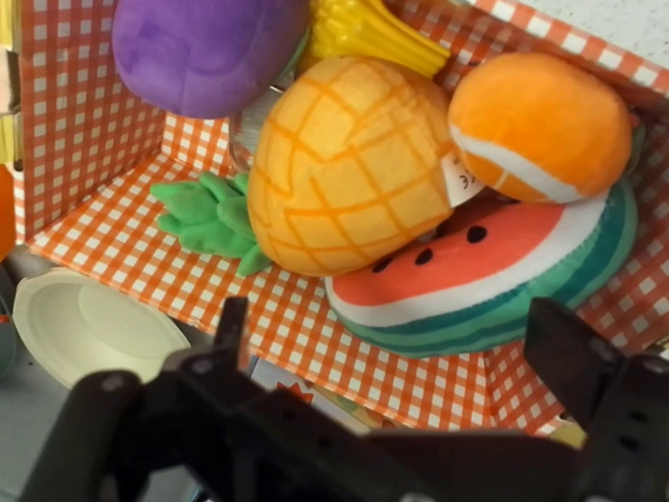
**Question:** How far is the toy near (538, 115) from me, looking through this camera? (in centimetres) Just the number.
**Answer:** 14.6

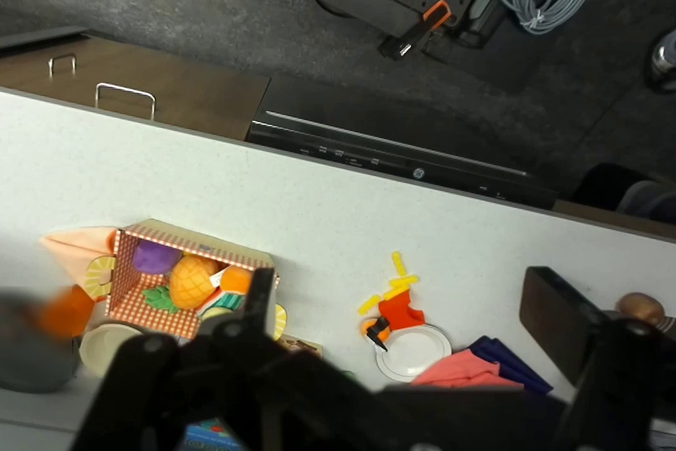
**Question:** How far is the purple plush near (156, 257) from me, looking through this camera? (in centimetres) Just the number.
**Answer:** 77.9

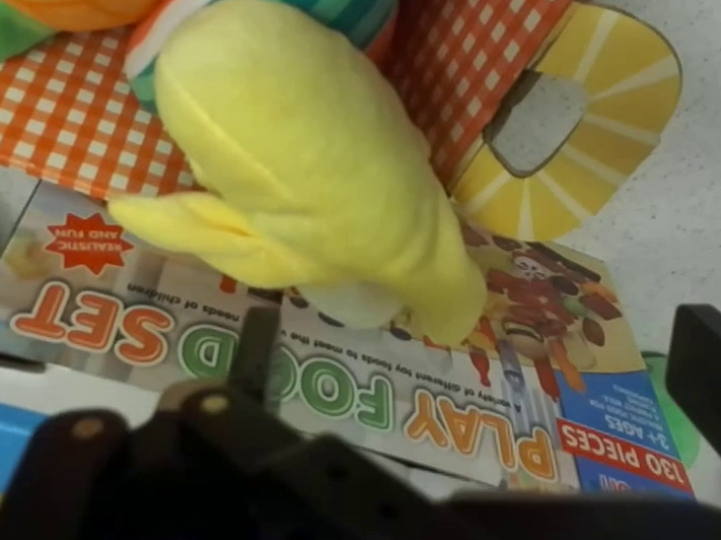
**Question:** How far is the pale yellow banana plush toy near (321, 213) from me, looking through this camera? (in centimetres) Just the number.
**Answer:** 18.3

